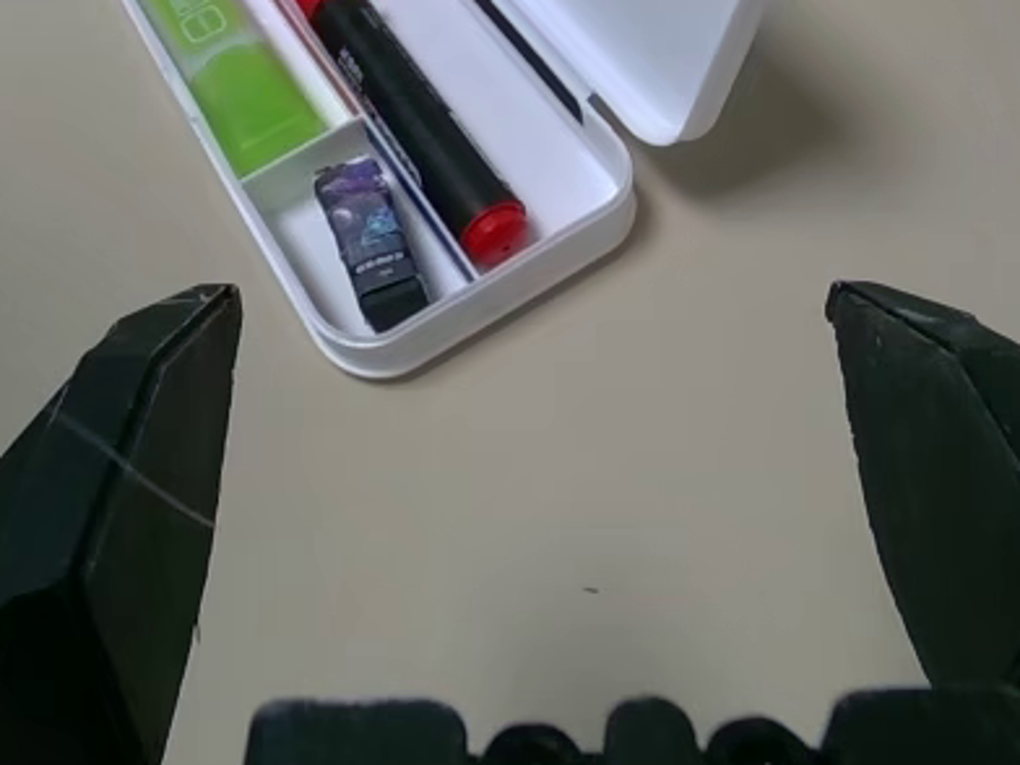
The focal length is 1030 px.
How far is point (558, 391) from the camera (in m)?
0.233
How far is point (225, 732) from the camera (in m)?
0.206
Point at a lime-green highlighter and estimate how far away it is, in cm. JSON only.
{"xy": [258, 118], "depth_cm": 27.2}
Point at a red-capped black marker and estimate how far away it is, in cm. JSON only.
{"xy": [461, 186], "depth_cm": 24.5}
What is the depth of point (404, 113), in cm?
26.0
